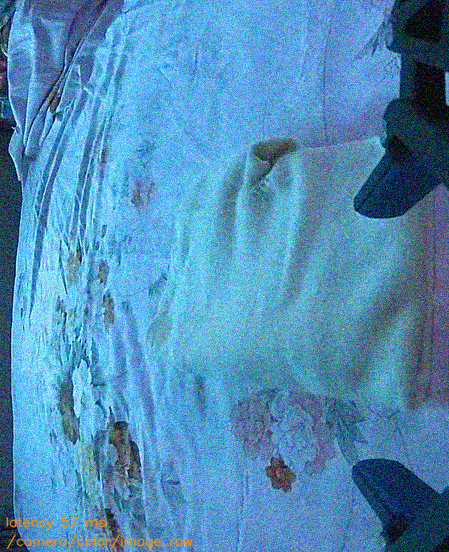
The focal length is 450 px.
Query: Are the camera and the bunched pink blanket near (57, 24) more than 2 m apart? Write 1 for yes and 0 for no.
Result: 0
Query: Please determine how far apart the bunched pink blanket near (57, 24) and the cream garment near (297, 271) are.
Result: ~0.888 m
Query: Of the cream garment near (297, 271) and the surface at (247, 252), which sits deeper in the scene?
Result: Looks like the surface at (247, 252).
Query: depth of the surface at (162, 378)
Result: Close to 0.508 m.
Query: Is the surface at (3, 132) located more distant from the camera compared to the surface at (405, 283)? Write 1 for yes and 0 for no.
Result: 1
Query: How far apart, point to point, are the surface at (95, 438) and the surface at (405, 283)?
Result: Roughly 0.565 m.
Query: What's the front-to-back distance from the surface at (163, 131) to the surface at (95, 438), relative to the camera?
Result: Roughly 0.087 m farther from the camera.
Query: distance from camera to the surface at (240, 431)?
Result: About 0.388 m.
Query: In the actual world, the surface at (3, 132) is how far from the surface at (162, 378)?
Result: I get 1.787 m.
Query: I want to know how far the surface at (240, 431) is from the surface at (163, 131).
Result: I get 0.386 m.
